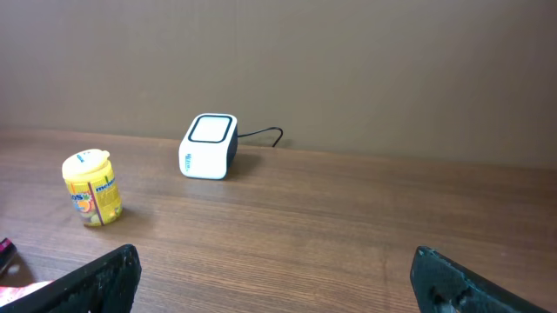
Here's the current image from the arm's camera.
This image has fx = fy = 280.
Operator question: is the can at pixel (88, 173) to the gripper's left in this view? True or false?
true
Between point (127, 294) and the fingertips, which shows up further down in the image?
point (127, 294)
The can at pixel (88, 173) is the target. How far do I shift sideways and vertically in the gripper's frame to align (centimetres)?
left by 24.5 centimetres; down by 10.1 centimetres
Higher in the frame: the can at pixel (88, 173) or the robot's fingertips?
the can at pixel (88, 173)
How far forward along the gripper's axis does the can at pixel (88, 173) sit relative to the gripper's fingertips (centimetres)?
24.7 centimetres
